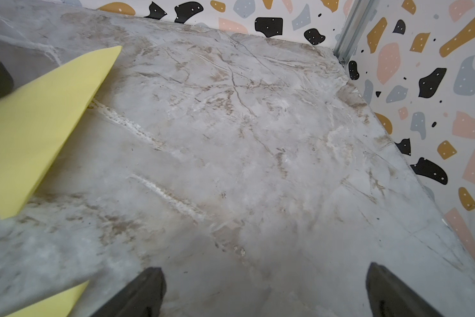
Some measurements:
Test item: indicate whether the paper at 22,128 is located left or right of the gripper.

Left.

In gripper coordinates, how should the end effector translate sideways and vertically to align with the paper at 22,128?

Left: 19.1 centimetres / up: 3.0 centimetres.

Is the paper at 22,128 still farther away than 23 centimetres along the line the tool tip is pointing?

No.

